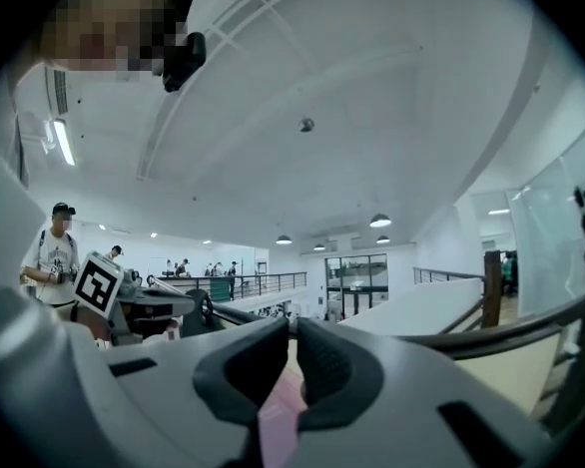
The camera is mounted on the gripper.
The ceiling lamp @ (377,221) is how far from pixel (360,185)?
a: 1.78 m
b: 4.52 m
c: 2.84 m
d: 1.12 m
d: 1.12 m
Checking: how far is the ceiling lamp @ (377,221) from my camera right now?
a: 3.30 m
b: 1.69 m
a: 3.30 m
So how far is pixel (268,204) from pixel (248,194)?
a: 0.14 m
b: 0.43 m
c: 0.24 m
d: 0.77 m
d: 0.77 m
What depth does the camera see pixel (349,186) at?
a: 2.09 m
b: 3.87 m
b: 3.87 m
